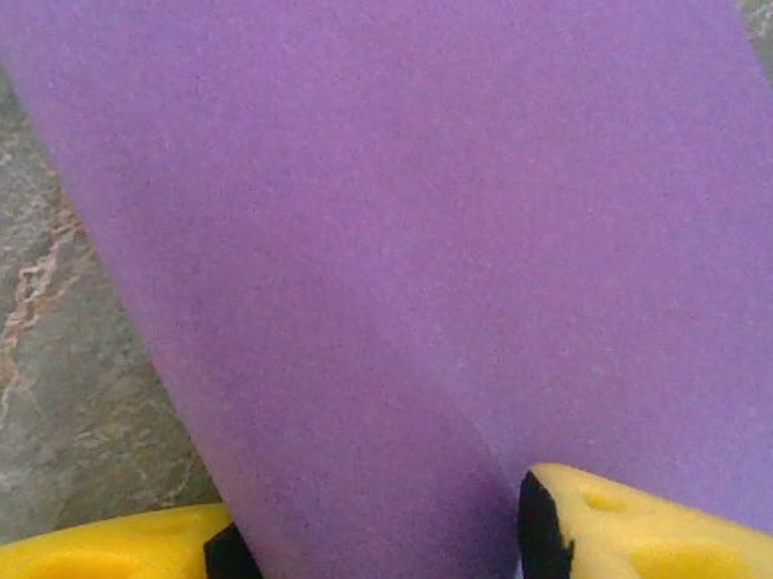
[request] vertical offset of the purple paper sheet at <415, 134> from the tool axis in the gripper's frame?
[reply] 46 millimetres up
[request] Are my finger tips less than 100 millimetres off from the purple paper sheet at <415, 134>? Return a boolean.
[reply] true
